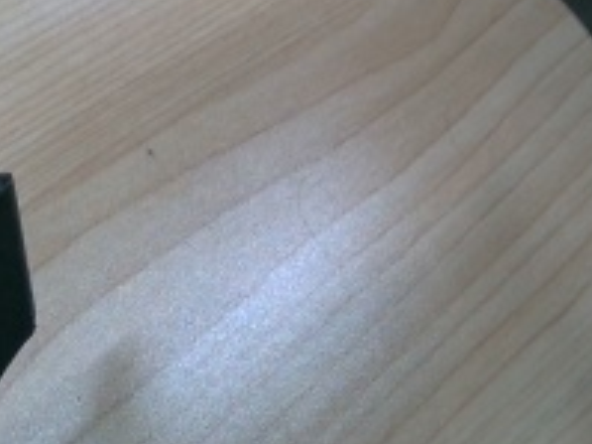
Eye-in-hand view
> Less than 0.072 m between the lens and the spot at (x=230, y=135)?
no
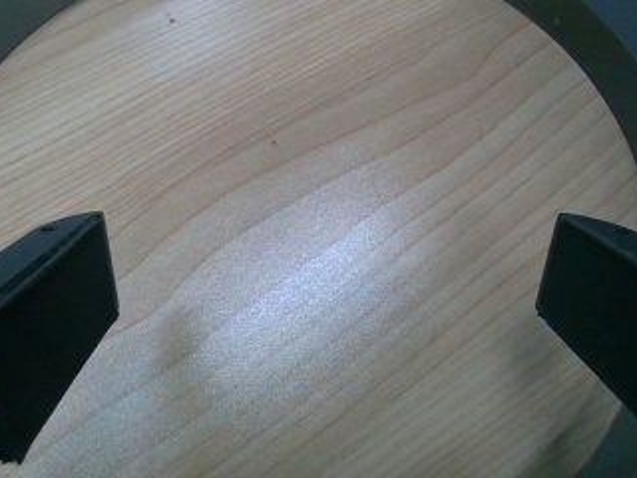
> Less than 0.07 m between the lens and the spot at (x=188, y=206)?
no
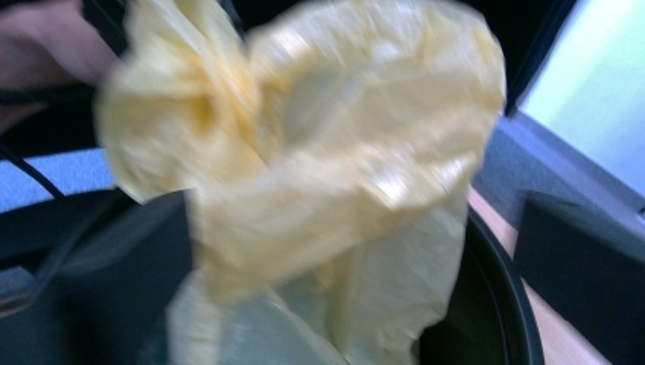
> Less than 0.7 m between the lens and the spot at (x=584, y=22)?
no
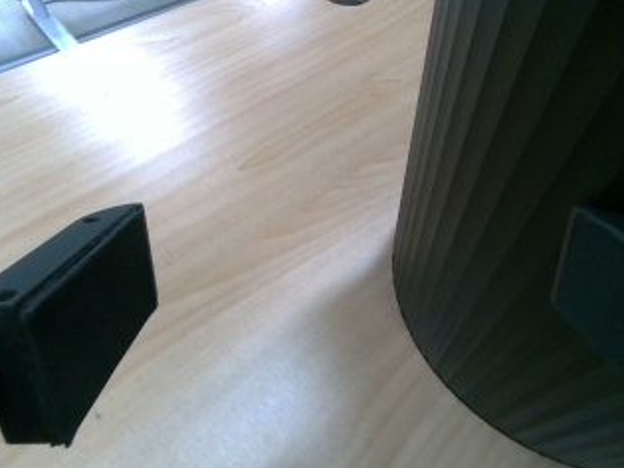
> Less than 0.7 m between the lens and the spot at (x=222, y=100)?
yes
